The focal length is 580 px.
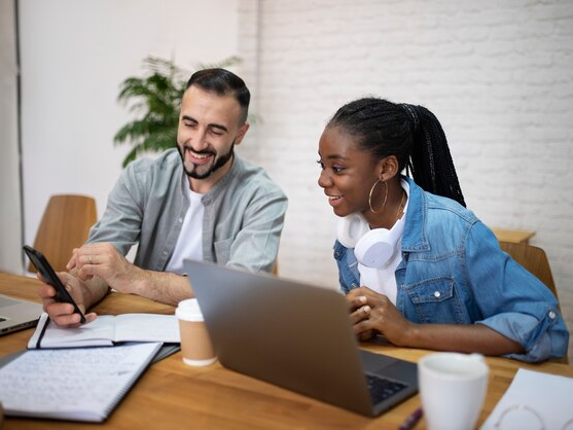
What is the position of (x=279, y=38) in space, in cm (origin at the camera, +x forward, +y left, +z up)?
(378, 5, 116)

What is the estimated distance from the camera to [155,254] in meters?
1.97

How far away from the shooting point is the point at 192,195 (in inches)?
76.6

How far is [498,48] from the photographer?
317 centimetres

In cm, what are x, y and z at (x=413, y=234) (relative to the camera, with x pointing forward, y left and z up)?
(140, -31, -5)

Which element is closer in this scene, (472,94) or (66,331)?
(66,331)

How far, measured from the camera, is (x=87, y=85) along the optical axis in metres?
4.40

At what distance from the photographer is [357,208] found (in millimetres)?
1468

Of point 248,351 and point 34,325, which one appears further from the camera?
point 34,325

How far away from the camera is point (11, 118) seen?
4615 millimetres

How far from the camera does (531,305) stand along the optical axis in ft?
3.89

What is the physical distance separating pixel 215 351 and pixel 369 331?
34 centimetres

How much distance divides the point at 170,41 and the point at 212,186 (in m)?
2.41

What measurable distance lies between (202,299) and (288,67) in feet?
9.81

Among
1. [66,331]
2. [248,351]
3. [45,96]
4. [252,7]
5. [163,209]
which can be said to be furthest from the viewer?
[45,96]

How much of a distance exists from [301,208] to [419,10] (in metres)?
1.40

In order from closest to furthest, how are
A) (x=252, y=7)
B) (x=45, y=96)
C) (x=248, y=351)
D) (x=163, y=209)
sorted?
(x=248, y=351)
(x=163, y=209)
(x=252, y=7)
(x=45, y=96)

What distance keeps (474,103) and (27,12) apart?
11.6ft

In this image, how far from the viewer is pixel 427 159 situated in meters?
1.55

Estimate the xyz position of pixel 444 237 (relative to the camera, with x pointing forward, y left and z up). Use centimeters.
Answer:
(137, -38, -5)

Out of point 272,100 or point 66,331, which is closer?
point 66,331

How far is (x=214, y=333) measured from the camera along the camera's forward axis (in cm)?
104

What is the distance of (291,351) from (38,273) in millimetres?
817
